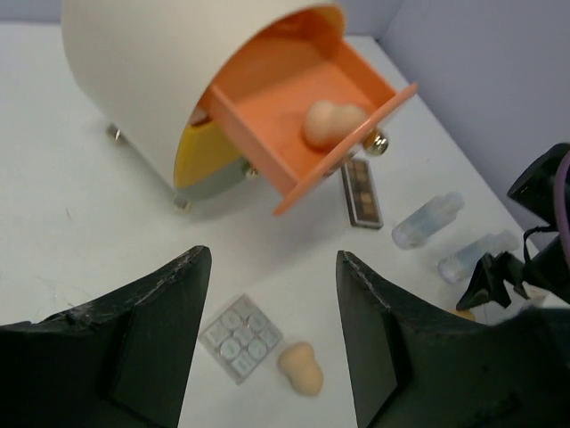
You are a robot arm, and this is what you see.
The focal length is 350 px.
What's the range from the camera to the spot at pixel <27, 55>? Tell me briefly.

The camera sees the spot at pixel <27, 55> at a depth of 45.5 centimeters.

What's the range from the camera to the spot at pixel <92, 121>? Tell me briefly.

The camera sees the spot at pixel <92, 121> at a depth of 44.2 centimeters.

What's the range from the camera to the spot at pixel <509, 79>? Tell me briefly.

The camera sees the spot at pixel <509, 79> at a depth of 67.4 centimeters.

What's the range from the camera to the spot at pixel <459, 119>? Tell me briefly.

The camera sees the spot at pixel <459, 119> at a depth of 77.3 centimeters.

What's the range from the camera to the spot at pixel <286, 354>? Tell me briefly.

The camera sees the spot at pixel <286, 354> at a depth of 36.6 centimeters.

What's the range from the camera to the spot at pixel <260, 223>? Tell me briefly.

The camera sees the spot at pixel <260, 223> at a depth of 46.2 centimeters.

